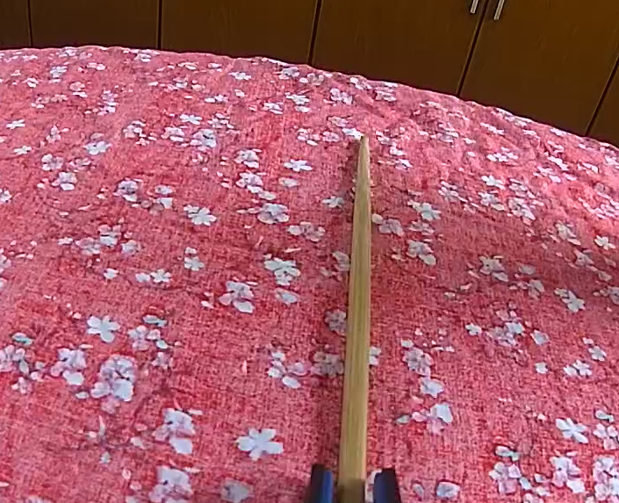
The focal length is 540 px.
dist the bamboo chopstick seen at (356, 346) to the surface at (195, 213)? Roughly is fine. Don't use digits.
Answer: three inches
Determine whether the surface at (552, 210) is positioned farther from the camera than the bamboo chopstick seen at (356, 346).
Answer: yes
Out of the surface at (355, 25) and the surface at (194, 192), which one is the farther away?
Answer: the surface at (355, 25)
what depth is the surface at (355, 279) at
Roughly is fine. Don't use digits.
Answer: seven inches
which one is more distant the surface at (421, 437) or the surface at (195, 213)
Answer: the surface at (195, 213)
